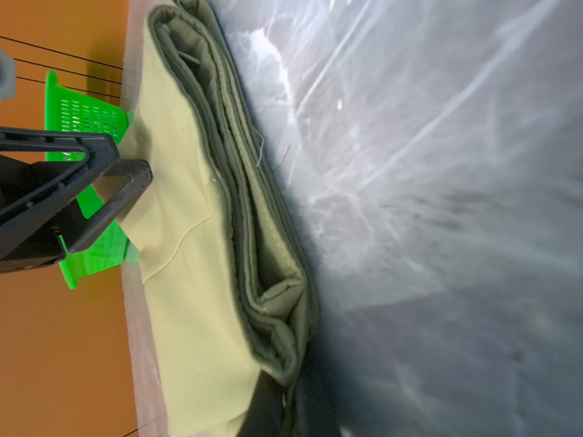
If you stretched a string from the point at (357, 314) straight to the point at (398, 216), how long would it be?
3.2 centimeters
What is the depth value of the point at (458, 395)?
5.8 centimeters
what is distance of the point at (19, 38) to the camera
37.9 centimeters
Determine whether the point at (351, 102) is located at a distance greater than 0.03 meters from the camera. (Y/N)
Y
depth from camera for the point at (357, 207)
7.5 centimeters
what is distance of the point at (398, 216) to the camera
6.6 centimeters
